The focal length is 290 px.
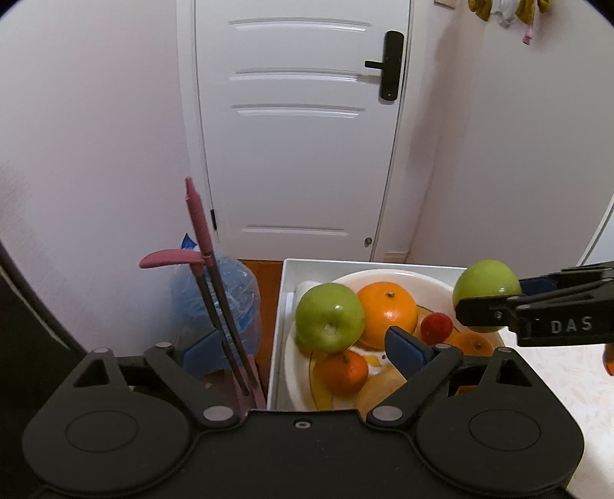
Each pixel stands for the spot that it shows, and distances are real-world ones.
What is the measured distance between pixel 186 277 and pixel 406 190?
942 millimetres

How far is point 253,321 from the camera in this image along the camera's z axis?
2.864 ft

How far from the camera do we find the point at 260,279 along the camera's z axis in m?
1.37

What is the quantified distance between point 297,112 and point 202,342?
1036 millimetres

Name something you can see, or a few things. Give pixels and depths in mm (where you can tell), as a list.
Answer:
- white fruit bowl [429,281]: 274 mm
- small red fruit [436,328]: 225 mm
- blue water bottle [234,292]
- green apple [329,318]: 188 mm
- white door [299,127]: 999 mm

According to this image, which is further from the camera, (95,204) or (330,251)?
(330,251)

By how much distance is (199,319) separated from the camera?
0.78m

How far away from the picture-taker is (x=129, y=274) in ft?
2.44

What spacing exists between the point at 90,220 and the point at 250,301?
50.8cm

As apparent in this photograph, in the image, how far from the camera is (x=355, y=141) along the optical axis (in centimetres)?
102.5

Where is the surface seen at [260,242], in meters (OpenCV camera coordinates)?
(-0.212, -0.123, 1.394)

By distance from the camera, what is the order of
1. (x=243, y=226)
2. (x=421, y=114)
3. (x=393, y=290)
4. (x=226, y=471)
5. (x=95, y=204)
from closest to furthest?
(x=226, y=471)
(x=393, y=290)
(x=95, y=204)
(x=421, y=114)
(x=243, y=226)

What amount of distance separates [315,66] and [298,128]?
0.835ft

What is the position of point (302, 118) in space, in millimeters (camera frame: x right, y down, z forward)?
(-7, -558, 973)

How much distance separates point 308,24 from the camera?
724mm

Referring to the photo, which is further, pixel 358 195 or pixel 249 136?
pixel 358 195

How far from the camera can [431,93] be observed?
0.86 metres

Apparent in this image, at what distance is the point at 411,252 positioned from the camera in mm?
1356
